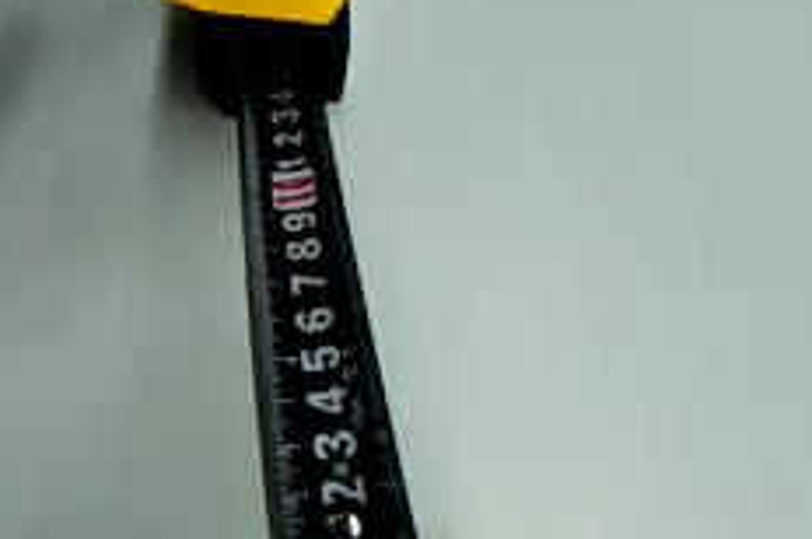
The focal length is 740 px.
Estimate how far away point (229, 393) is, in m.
0.154
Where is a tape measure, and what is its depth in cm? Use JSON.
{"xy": [344, 537], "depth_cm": 11.4}
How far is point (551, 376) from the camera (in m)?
0.154
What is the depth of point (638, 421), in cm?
14.5
